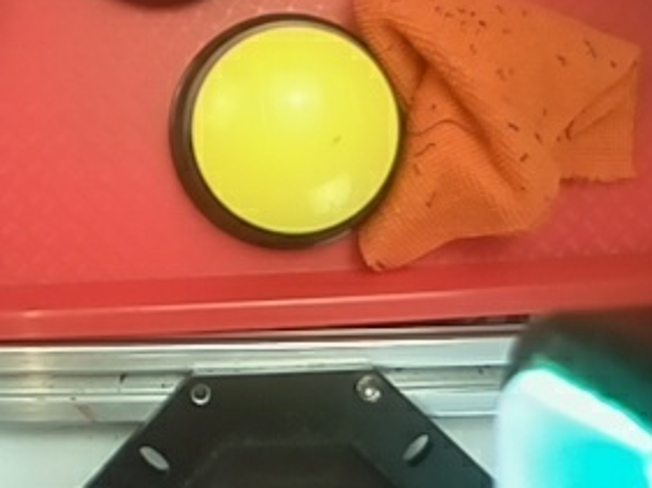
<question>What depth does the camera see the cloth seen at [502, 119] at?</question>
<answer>281 mm</answer>
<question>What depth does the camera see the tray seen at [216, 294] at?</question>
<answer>285 mm</answer>
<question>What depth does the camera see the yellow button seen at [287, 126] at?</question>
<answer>263 mm</answer>
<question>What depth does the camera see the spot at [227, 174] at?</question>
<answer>267 mm</answer>
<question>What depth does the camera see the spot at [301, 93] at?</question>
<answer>263 mm</answer>
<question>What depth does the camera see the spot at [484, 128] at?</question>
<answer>284 mm</answer>
